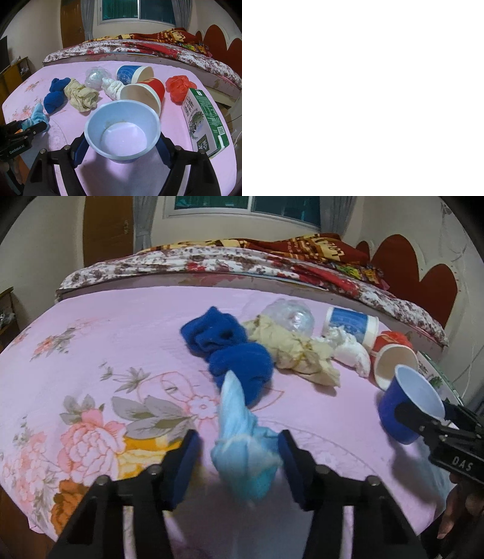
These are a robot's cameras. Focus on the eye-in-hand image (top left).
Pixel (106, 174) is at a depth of 10 centimeters.
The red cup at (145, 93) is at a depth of 13 centimeters.
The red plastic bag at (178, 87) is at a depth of 18 centimeters.
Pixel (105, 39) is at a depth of 105 centimeters.
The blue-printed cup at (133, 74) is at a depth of 19 centimeters.
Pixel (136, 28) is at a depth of 136 centimeters.
